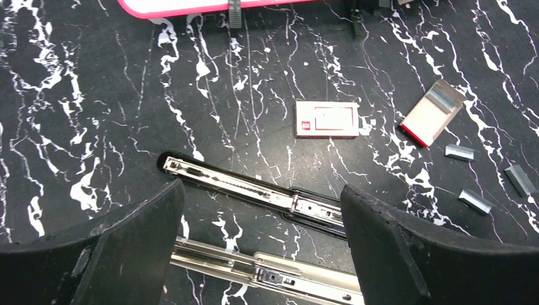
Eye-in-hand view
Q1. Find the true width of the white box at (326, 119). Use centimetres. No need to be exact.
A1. 4 centimetres

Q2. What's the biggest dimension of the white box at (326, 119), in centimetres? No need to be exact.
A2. 7 centimetres

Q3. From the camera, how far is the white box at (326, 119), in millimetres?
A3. 302 millimetres

